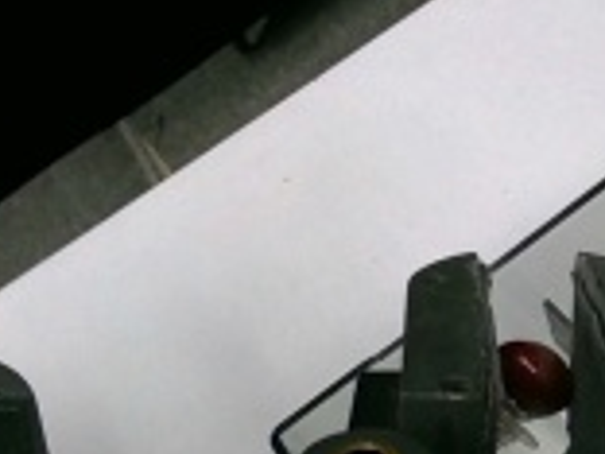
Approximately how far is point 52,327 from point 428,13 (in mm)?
159

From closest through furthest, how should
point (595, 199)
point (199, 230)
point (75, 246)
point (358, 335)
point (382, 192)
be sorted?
point (595, 199) → point (358, 335) → point (382, 192) → point (199, 230) → point (75, 246)

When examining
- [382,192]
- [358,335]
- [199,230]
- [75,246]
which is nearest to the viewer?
[358,335]

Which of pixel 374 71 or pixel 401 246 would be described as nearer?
pixel 401 246

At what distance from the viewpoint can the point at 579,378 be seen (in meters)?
0.101

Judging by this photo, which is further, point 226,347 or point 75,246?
point 75,246

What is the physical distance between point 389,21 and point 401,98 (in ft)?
3.711

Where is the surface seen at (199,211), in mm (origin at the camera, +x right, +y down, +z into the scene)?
(-31, -5, 278)

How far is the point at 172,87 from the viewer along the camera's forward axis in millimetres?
1494

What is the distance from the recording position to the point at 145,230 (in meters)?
0.283

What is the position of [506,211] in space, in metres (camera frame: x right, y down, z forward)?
(0.056, -0.004, 0.225)

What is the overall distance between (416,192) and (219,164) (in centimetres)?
7.5

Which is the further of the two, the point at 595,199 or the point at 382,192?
the point at 382,192

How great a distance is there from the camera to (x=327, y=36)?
1.406m

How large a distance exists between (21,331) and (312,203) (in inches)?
3.92

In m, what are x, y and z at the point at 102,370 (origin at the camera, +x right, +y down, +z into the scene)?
(-0.056, 0.042, 0.253)

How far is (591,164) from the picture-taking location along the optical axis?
0.221m

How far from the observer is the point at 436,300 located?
97 mm

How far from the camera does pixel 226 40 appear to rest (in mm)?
1417

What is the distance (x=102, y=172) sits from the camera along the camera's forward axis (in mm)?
1435

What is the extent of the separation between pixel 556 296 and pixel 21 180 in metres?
1.300

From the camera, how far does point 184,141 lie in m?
1.395

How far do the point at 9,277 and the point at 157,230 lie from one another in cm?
117.1
